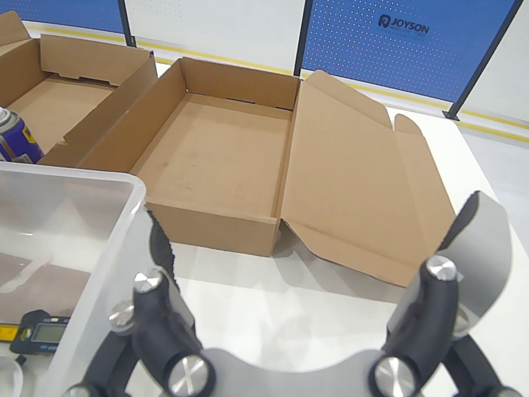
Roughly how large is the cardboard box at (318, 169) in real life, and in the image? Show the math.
True size ≈ 48.2 cm
Edge pixels: (110, 129), (446, 194)
Size in pixels = sqrt((446 - 110)^2 + (194 - 129)^2) = 342 px
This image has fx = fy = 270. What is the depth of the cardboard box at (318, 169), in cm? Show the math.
Distance = focal length * true size / size in pixels = 270 * 48.2 / 342 = 38.1 cm
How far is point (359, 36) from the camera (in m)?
2.112
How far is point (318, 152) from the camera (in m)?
0.358
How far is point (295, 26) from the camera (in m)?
2.111
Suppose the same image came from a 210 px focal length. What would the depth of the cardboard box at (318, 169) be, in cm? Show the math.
Distance = focal length * true size / size in pixels = 210 * 48.2 / 342 = 29.6 cm
